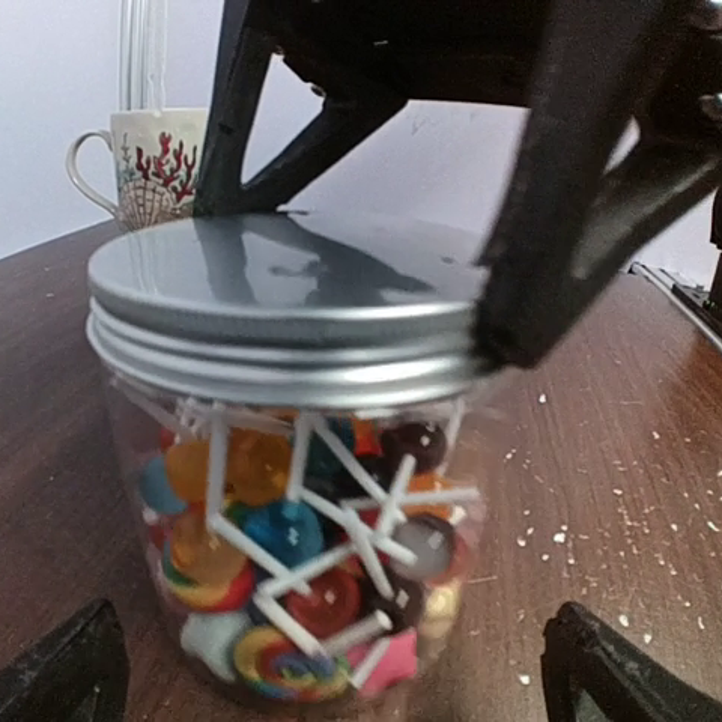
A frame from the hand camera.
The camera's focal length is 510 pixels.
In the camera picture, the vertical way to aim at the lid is up.
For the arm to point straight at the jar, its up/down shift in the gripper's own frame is 0.06 m up.
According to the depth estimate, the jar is 0.07 m from the camera.
